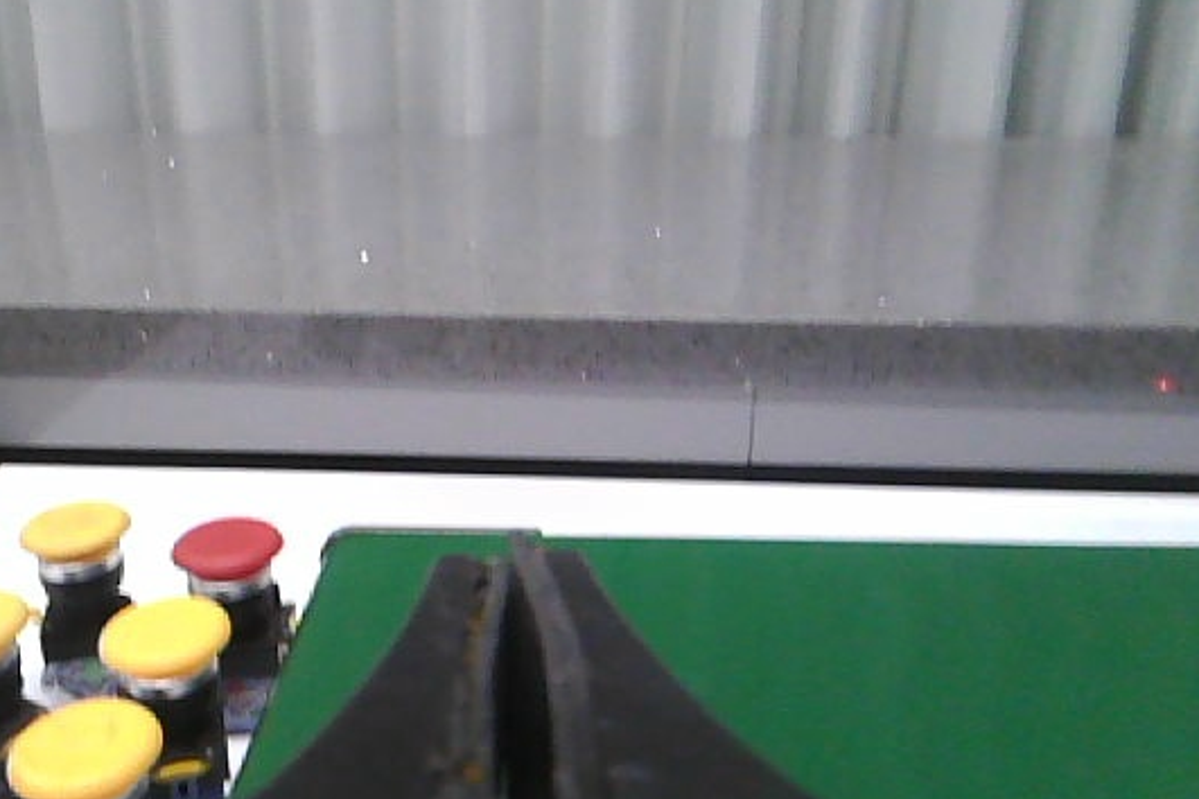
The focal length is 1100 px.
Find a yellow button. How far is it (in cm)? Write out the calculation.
Pixel: (80, 754)
Endpoints: (10, 752), (159, 752)
Apparent span = 159 - 10 = 149 px
Real span ≈ 3.8 cm
Distance from the camera = focal length · real span / apparent span = 1100 · 3.8 / 149 = 28.1 cm
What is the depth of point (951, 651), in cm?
33.7
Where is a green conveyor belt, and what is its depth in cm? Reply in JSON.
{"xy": [999, 703], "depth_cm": 31.4}
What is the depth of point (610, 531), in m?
0.54
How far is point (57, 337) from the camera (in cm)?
59.9
